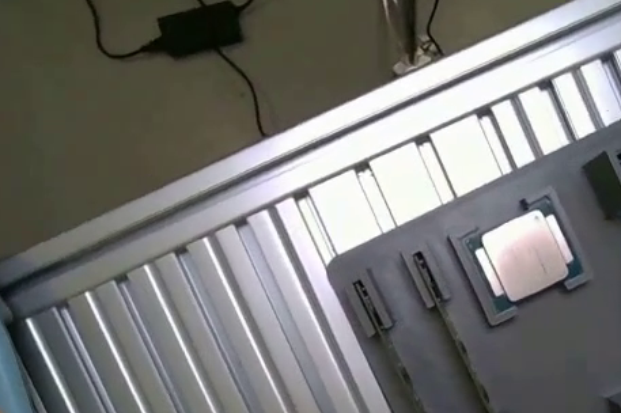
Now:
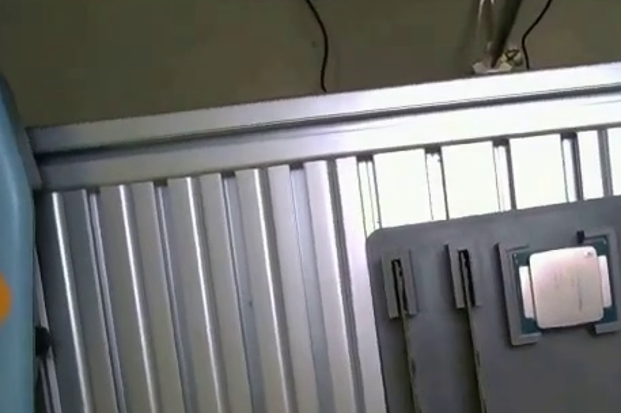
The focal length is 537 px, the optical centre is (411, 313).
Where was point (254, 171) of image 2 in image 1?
[204, 240]
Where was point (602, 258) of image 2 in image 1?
[550, 218]
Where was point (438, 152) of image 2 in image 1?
[368, 168]
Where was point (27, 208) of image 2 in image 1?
[6, 344]
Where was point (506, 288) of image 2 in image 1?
[469, 275]
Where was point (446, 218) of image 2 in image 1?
[394, 226]
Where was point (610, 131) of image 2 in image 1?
[522, 95]
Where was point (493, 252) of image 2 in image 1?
[447, 244]
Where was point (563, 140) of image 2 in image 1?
[480, 119]
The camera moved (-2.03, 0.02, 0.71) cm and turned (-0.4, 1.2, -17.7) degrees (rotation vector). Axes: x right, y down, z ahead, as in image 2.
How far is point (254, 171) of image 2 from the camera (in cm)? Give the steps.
Match in image 1: (204, 240)
Lens distortion: small
With the camera's turn undone = (204, 240) rotated by (0.4, -1.2, 17.7) degrees = (224, 174)
Shift in x = 224 − 254 = -30 px
Pixels from centre = 224 − 411 = -187 px
Depth = (focal length × move right − pixels from centre × move ahead) ÷ shift = (537 × (-2.03) − (-187) × 0.71) ÷ (-30) = (-1090.11 − (-132.77)) ÷ (-30) = -957.34 ÷ (-30) = 31.9 cm
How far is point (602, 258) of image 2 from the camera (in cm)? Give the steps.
Match in image 1: (550, 218)
Lens distortion: small
With the camera's turn undone = (550, 218) rotated by (0.4, -1.2, 17.7) degrees = (561, 260)
Shift in x = 561 − 602 = -41 px
Pixels from centre = 561 − 411 = 150 px
Depth = (focal length × move right − pixels from centre × move ahead) ÷ shift = (537 × (-2.03) − 150 × 0.71) ÷ (-41) = (-1090.11 − 106.5) ÷ (-41) = -1196.61 ÷ (-41) = 29.2 cm
